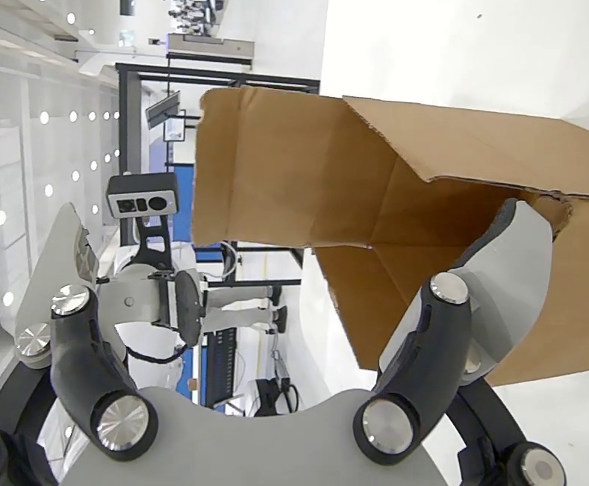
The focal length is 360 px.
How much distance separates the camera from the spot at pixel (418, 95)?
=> It's about 10.8 in away.
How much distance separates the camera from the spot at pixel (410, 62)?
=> It's about 11.0 in away.
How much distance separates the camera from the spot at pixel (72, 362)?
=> It's about 2.9 in away.
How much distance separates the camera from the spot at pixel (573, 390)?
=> It's about 7.4 in away.
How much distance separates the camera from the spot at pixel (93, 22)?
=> It's about 161.6 in away.
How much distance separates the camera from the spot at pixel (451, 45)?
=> It's about 9.4 in away.
